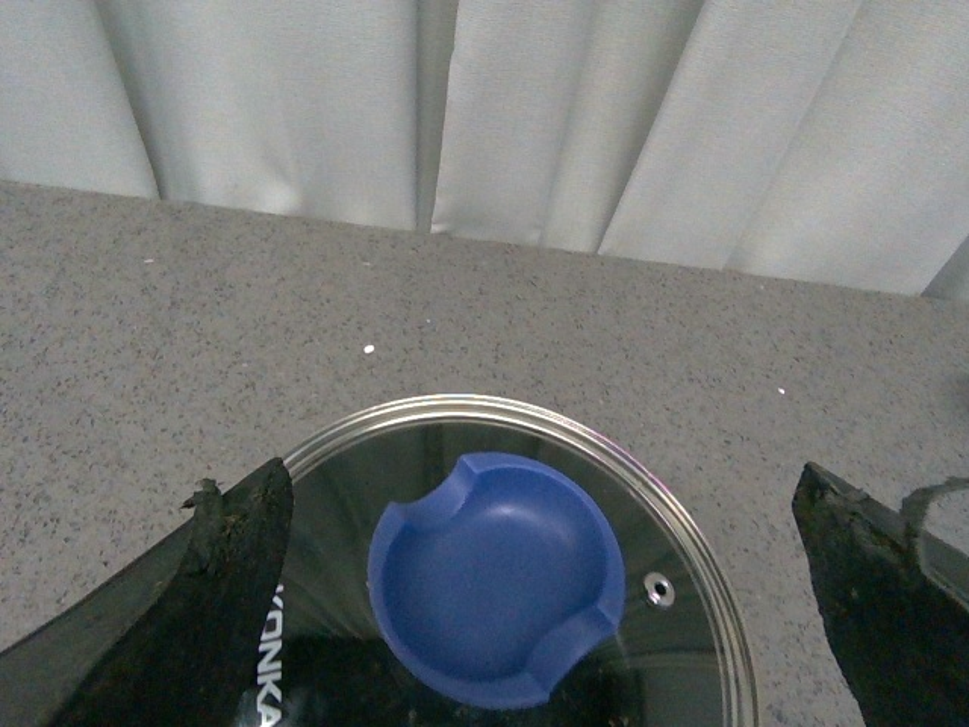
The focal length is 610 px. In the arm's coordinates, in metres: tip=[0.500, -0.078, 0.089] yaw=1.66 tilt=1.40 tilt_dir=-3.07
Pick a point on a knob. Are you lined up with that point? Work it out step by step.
Knob: at (498, 576)
Spot straight below the gripper: (500, 631)
Error right in the picture: about -0.001 m
Error up in the picture: about 0.013 m
Picture right, in the arm's axes = (cos(yaw), sin(yaw)) = (cos(1.66), sin(1.66)) = (-0.089, 0.996)
Picture up, in the arm's axes = (-sin(yaw), cos(yaw)) = (-0.996, -0.089)
Move = error right * picture right + error up * picture up = -0.001 * (-0.089, 0.996) + 0.013 * (-0.996, -0.089) = (-0.013, -0.002) m
New position = tip + move = (0.500, -0.078) + (-0.013, -0.002) = (0.487, -0.080) m
Length of the move = sqrt((-0.013)^2 + (-0.002)^2) = 0.013 m
Lined up (within 0.02 m)? 0.013 < 0.02, so yes
